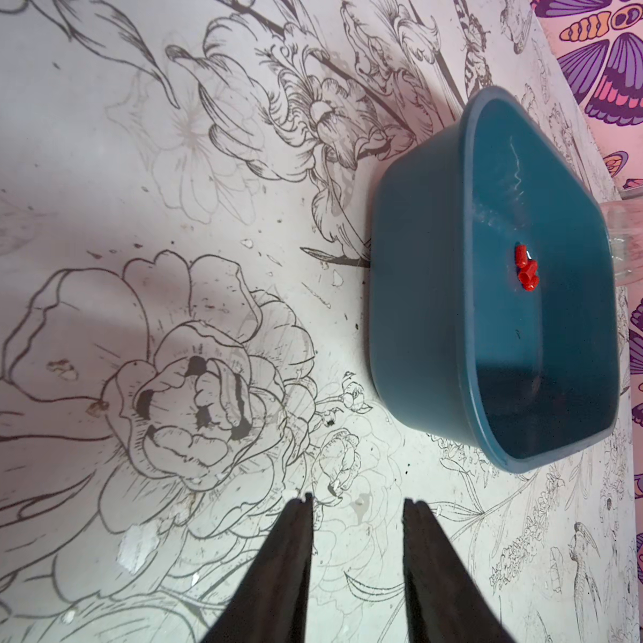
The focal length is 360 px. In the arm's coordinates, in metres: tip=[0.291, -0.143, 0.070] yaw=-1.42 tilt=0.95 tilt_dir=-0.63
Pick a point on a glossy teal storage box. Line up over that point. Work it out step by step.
Glossy teal storage box: pixel (496, 367)
Where the gripper would land: (245, 473)
Gap right in the picture ≈ 0.188 m
Gap up in the picture ≈ 0.039 m
Picture right, in the arm's axes = (cos(yaw), sin(yaw)) = (cos(-1.42), sin(-1.42)) = (0.150, -0.989)
Picture up, in the arm's axes = (-sin(yaw), cos(yaw)) = (0.989, 0.150)
Move = gap right × picture right + gap up × picture up = 0.188 × (0.150, -0.989) + 0.039 × (0.989, 0.150) = (0.067, -0.180) m
New position = tip + move = (0.291, -0.143) + (0.067, -0.180) = (0.358, -0.323) m
Length of the move = √(0.067² + (-0.180)²) = 0.192 m
Lined up before the move (within 0.02 m)? 0.192 ≥ 0.02, so no
